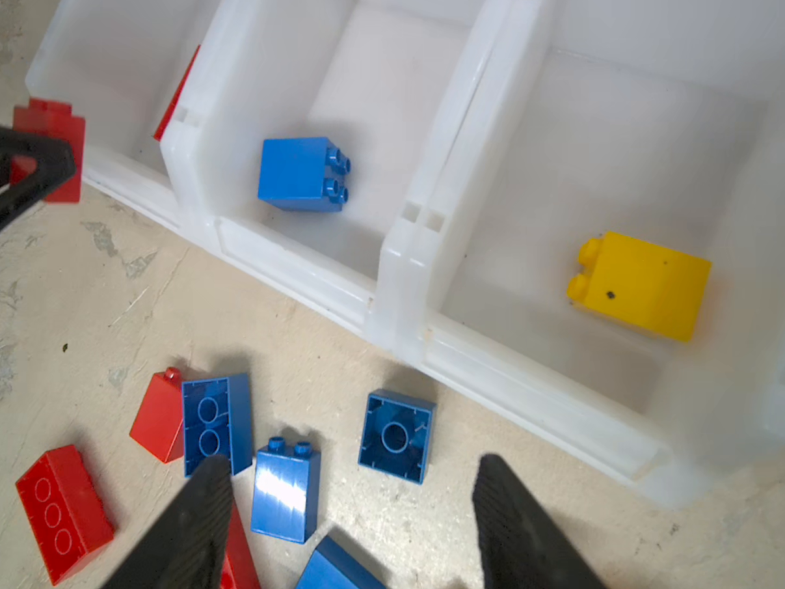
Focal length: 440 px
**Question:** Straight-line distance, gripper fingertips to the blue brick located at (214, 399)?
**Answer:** 17.4 centimetres.

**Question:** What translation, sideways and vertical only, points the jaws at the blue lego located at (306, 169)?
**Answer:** 2.2 centimetres left; 1.2 centimetres up.

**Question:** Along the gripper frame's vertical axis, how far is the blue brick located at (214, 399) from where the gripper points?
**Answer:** 10.0 centimetres down.

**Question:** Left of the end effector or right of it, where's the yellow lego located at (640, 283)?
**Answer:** Right.

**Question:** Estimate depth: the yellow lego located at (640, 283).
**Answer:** 17.8 centimetres.

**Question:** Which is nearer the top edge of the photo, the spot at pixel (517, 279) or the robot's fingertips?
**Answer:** The spot at pixel (517, 279).

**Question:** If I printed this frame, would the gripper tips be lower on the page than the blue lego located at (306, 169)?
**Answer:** Yes.

